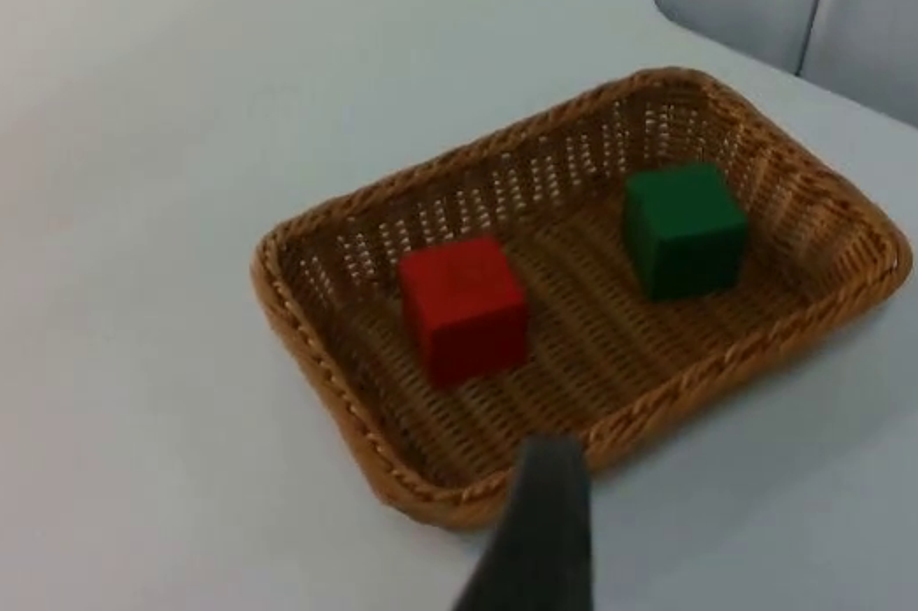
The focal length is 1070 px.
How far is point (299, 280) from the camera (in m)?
0.538
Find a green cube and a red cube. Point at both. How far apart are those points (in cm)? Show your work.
Green cube: pixel (683, 220), depth: about 54.4 cm
Red cube: pixel (462, 294), depth: about 50.8 cm
Offset in the image plane: about 11.7 cm
Depth offset = 54.4 - 50.8 = 3.6 cm
Total distance = sqrt(offset in the image plane^2 + depth offset^2) = sqrt(11.7^2 + 3.6^2) = 12.2 cm
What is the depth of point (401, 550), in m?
0.486
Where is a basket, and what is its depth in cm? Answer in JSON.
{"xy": [622, 366], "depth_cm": 54.4}
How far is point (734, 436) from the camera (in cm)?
52.8
